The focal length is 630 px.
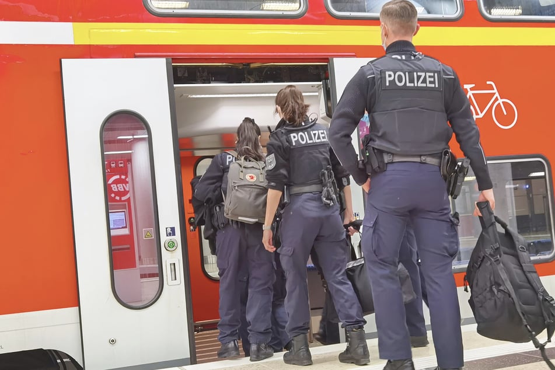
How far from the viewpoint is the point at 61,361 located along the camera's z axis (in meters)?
4.02

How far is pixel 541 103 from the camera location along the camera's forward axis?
198 inches

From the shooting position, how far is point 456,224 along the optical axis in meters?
2.92

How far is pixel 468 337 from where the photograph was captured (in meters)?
4.18

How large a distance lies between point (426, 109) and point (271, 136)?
118 cm

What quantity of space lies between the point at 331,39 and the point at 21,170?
2.30 metres

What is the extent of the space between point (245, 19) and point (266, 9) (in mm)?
181

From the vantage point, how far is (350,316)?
12.2 feet

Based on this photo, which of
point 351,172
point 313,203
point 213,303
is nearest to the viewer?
point 351,172

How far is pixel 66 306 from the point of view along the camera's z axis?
3822mm

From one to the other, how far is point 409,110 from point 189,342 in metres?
2.15

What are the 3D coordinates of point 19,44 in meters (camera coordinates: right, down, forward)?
(-1.58, -0.86, 3.86)

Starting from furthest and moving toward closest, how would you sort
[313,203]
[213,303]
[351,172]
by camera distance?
1. [213,303]
2. [313,203]
3. [351,172]

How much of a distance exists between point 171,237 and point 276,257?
3.10ft

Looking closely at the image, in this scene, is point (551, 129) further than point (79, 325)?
Yes

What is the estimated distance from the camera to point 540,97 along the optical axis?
5.03 meters

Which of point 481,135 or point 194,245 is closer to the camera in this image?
point 481,135

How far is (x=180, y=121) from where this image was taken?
598 centimetres

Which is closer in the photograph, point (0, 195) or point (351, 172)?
point (351, 172)

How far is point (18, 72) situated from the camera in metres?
3.85

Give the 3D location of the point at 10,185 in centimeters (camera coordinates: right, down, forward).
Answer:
(-159, 1, 377)

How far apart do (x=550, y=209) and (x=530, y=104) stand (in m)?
0.86

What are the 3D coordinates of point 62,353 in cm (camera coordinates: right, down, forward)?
(-132, 103, 387)
